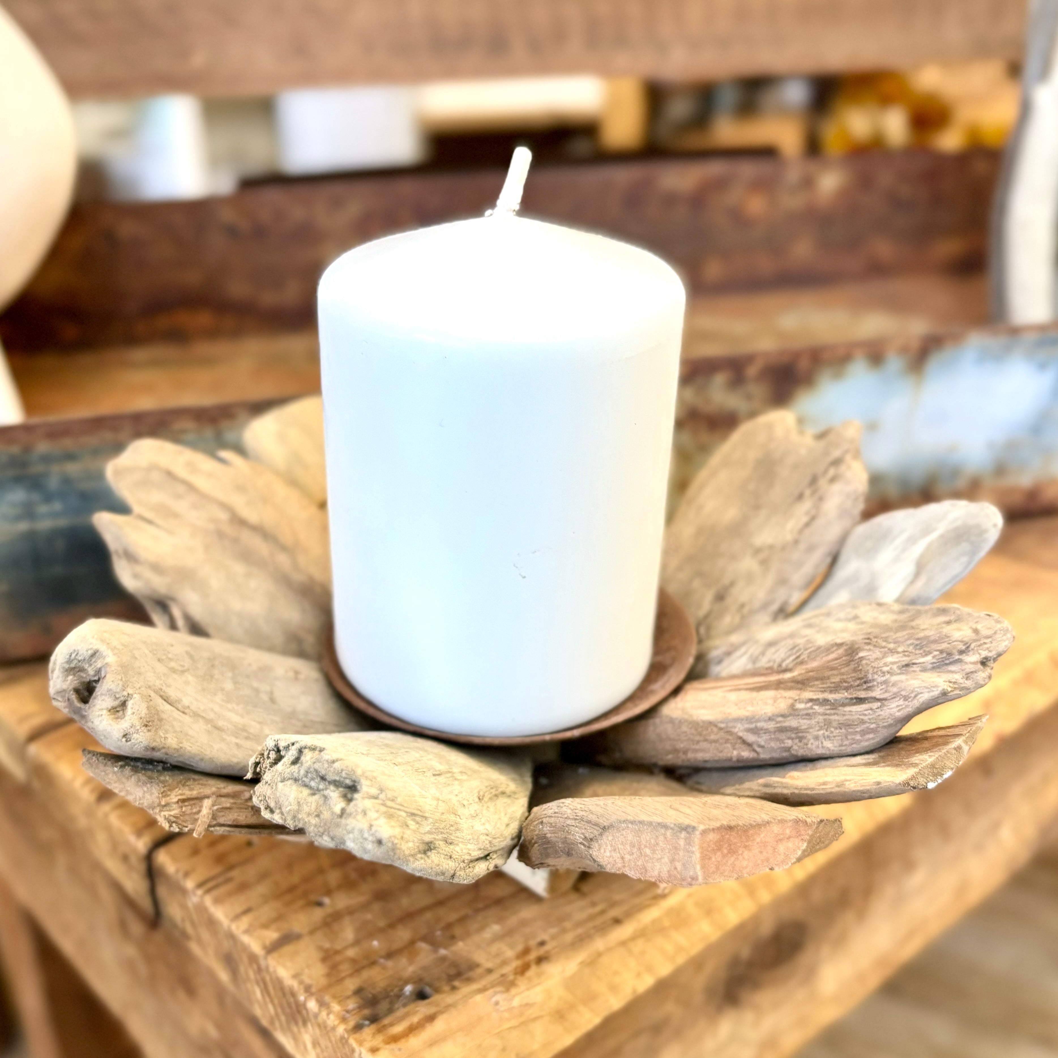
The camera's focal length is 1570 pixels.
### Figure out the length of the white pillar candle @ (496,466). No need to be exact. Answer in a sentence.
My estimate is 11 cm.

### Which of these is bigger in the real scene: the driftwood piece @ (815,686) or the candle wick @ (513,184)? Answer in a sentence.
I think the driftwood piece.

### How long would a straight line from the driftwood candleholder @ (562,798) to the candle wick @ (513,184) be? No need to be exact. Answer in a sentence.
It's about 12 cm.

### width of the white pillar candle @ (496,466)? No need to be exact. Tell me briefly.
6 cm

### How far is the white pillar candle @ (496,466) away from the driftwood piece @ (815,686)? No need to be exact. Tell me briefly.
Close to 7 cm.

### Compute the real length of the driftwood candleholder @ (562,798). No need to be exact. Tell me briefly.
18 cm end to end.

